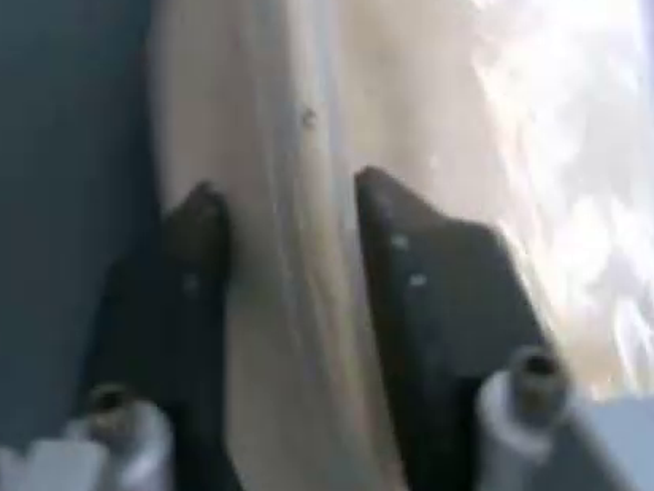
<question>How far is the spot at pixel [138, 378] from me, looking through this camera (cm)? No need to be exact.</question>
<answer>10 cm</answer>
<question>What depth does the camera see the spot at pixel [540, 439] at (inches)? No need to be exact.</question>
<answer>4 in</answer>
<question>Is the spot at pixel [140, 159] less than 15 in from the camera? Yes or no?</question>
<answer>Yes</answer>
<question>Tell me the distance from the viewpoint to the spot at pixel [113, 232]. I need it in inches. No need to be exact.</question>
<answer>6 in</answer>
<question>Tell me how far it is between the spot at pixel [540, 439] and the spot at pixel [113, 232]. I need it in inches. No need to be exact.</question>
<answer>4 in</answer>
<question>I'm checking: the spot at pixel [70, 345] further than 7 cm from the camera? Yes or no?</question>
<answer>Yes</answer>
